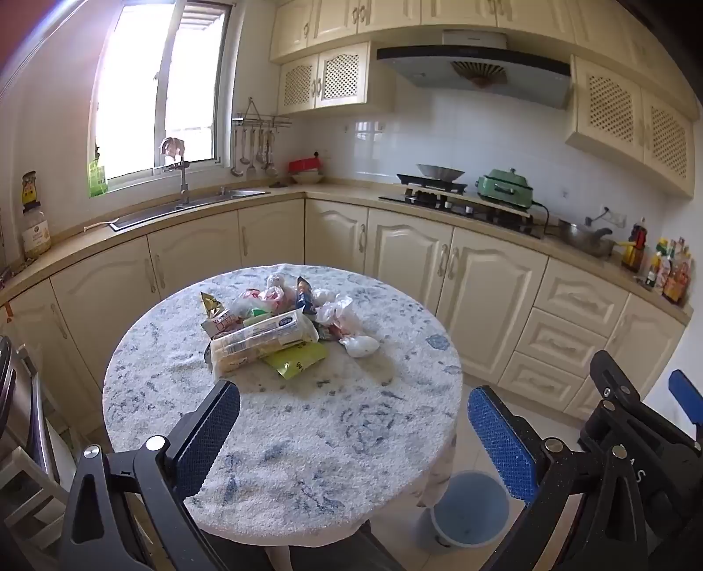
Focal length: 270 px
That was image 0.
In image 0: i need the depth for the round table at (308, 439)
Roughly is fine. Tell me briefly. I'd say 29 centimetres.
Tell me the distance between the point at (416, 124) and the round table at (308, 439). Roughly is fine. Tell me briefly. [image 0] My estimate is 168 centimetres.
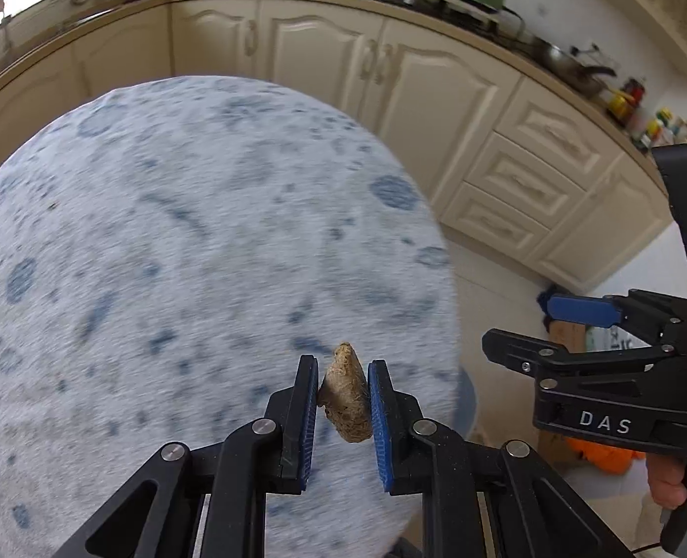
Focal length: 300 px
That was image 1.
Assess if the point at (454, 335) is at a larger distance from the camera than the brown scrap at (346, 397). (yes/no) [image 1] yes
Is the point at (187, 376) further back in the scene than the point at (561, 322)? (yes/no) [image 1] no
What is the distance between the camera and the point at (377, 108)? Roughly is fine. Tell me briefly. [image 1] Maybe 86 centimetres.
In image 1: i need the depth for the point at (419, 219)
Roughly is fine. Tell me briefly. Roughly 25 centimetres from the viewpoint.
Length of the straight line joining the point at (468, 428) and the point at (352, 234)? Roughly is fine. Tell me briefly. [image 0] Roughly 105 centimetres.
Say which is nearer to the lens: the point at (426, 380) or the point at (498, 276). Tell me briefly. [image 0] The point at (426, 380), by the look of it.
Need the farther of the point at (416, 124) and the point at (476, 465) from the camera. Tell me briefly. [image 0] The point at (416, 124), I'd say.
